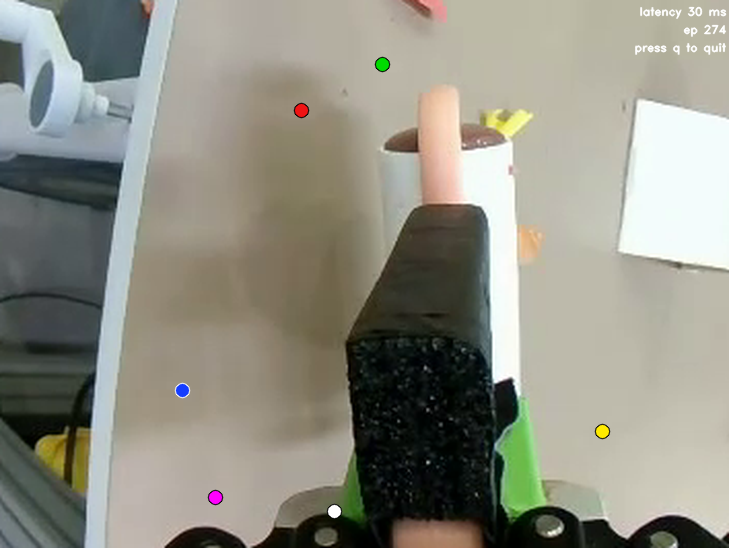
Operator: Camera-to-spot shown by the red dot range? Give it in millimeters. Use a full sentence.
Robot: The distance between the lens and the spot shown by the red dot is 262mm.
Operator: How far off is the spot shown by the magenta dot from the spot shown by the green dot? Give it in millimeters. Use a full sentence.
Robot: The real-world distance between the spot shown by the green dot and the spot shown by the magenta dot is approximately 176mm.
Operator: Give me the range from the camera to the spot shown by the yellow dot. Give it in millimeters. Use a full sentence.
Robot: As far as I can tell, the spot shown by the yellow dot is 491mm from the camera.
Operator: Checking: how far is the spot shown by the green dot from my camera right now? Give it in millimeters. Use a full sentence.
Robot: The estimated depth of the spot shown by the green dot from the camera is 287mm.
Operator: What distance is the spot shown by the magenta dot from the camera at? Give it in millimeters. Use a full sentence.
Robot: Relative to the camera, the spot shown by the magenta dot sits at a depth of 260mm.
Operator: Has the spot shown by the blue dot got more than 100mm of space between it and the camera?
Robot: Yep.
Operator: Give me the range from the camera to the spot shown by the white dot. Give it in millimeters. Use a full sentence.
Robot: Looking through the camera, the spot shown by the white dot is about 112mm away.
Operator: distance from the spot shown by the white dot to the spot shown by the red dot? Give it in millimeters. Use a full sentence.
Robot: Going straight from the spot shown by the white dot to the spot shown by the red dot covers 179mm.
